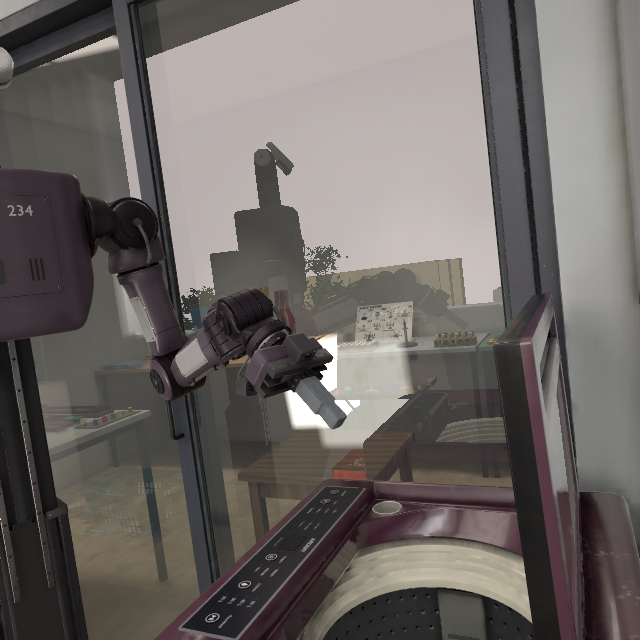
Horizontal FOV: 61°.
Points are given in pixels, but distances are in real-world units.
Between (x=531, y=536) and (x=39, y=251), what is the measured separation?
2.655 feet

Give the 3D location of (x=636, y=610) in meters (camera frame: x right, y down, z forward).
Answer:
(0.348, 0.319, 0.593)

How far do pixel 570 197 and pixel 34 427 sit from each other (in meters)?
1.06

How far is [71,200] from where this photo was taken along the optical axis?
918 mm

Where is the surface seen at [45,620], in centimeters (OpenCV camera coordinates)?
(-52.8, 57.8, 103.9)

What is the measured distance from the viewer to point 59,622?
41.54 inches

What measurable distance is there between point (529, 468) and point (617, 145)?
651 mm

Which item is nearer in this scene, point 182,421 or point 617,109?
point 617,109

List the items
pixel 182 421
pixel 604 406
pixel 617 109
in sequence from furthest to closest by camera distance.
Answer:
pixel 182 421, pixel 604 406, pixel 617 109

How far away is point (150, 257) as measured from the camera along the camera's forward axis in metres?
1.00

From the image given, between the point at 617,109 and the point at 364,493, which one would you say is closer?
the point at 617,109

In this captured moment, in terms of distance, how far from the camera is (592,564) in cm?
68.9

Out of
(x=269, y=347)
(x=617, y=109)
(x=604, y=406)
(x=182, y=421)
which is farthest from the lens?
(x=182, y=421)

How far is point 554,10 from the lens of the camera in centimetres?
86.8

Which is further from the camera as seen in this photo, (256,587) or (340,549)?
(340,549)

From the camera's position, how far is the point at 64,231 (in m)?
0.90

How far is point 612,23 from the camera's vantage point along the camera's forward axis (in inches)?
32.96

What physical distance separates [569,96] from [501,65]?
0.15 metres

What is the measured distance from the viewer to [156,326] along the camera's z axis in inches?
40.48

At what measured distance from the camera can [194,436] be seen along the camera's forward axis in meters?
1.37

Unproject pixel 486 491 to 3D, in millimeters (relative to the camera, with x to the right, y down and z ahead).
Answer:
(297, 306, 962)

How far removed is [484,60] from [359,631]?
3.457 ft

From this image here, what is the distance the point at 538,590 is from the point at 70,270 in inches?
32.18
